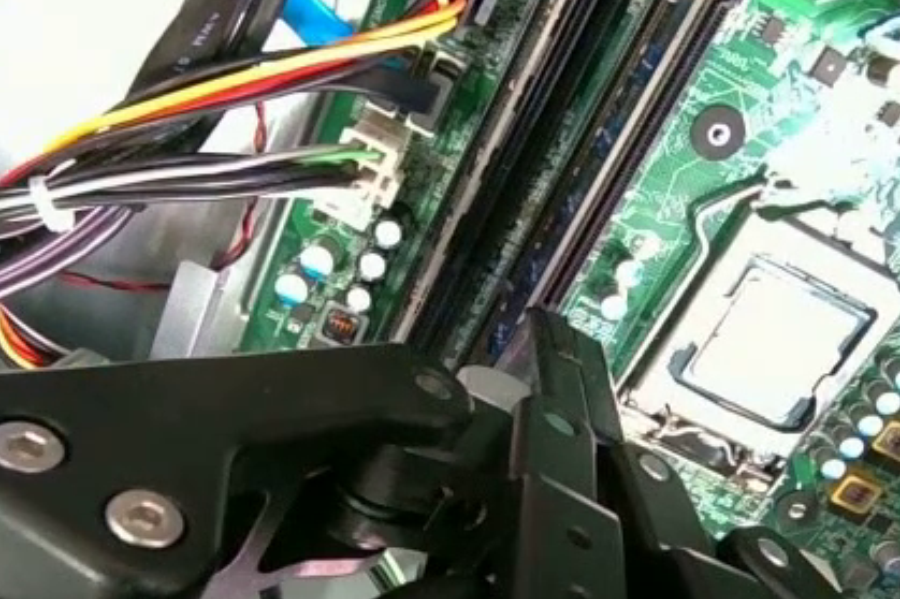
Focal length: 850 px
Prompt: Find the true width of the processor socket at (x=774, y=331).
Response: Approx. 65mm.

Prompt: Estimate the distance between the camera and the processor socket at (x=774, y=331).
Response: Approx. 205mm.

